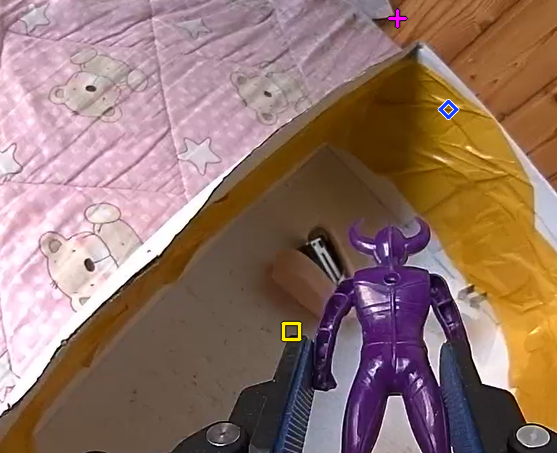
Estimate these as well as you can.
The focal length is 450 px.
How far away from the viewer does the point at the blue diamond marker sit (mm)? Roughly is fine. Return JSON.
{"result_mm": 266}
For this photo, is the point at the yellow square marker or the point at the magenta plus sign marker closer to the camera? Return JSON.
{"result": "point at the yellow square marker"}
